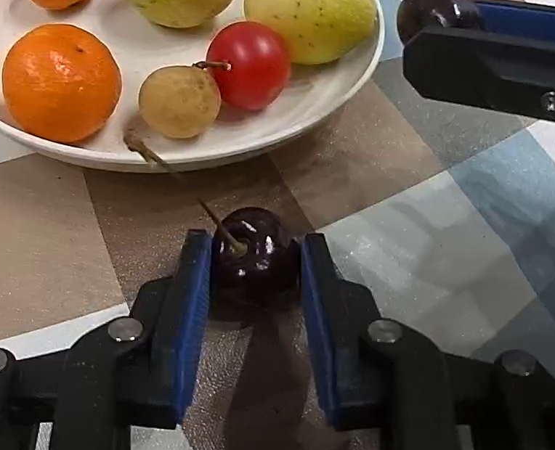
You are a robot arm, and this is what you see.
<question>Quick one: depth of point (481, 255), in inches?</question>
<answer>Depth: 6 inches.</answer>
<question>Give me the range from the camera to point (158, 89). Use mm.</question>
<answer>Close to 145 millimeters.</answer>
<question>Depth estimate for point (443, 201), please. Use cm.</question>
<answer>It's 17 centimeters away.</answer>
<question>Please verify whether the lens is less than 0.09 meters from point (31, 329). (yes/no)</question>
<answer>No</answer>
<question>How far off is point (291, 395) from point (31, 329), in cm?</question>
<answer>~8 centimeters</answer>
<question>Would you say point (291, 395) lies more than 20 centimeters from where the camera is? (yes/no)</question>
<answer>No</answer>
